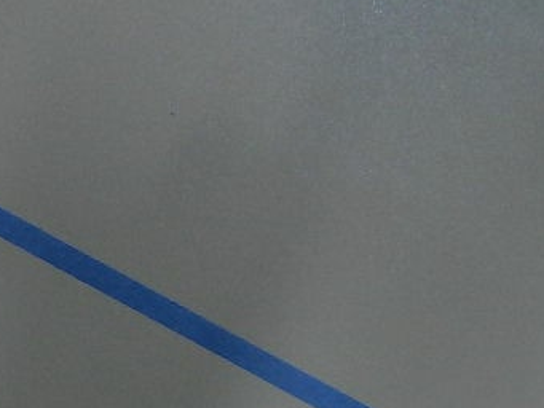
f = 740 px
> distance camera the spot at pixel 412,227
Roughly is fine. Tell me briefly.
About 11 inches.
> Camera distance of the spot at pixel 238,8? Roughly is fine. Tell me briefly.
It's about 11 inches away.
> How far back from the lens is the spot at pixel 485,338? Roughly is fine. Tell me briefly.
11 inches, roughly.
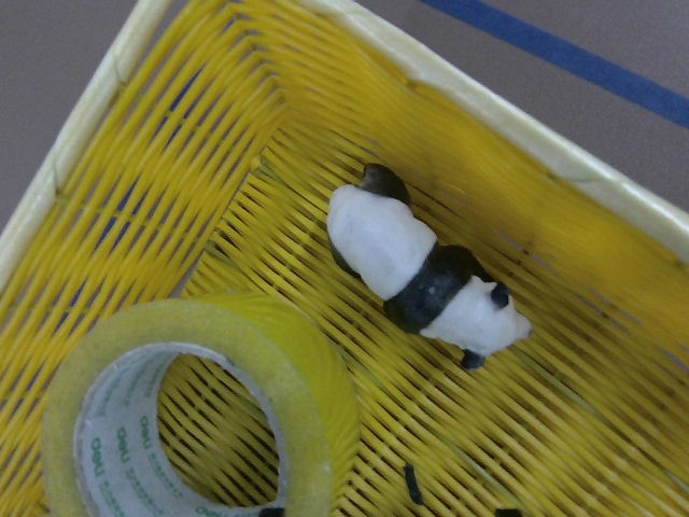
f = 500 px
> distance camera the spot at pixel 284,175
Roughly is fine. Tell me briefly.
About 8 inches.
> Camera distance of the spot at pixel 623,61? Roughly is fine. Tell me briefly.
It's about 8 inches away.
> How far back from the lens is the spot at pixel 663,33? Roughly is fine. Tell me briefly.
7 inches, roughly.
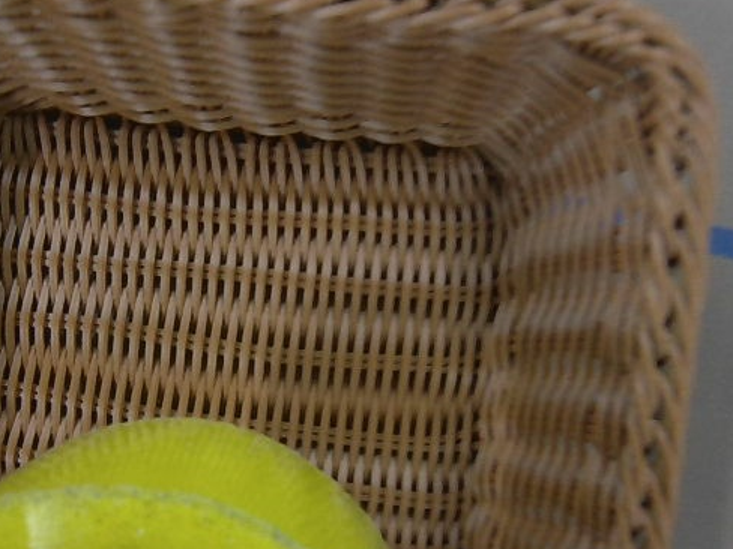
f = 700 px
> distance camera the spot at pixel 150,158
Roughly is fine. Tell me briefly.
About 9 inches.
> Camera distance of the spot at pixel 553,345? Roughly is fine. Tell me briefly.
It's about 8 inches away.
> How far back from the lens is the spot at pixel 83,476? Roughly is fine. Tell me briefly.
4 inches, roughly.
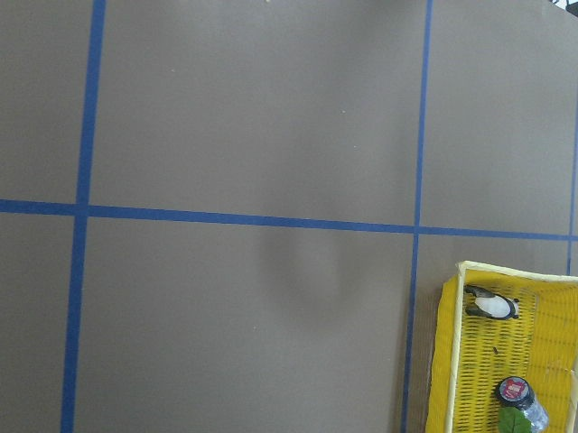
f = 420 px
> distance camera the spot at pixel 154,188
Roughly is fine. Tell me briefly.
About 15 inches.
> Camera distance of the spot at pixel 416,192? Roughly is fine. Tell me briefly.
It's about 22 inches away.
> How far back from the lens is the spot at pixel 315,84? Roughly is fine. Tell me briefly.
19 inches, roughly.
